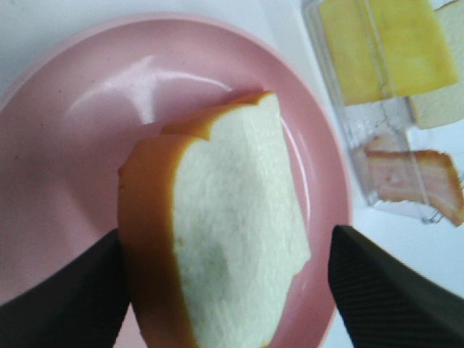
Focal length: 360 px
Laterally, the pink plate at pixel <131, 74> lies away from the gripper tips by 0.047 m to the left.
Laterally, the bacon strip at pixel <392, 168> lies away from the gripper tips by 0.120 m to the right.
The fingertips would draw level with the bacon strip at pixel <392, 168> after a forward move of 0.139 m.
Along the tool axis, the pink plate at pixel <131, 74> sits beyond the tool tip by 0.075 m.
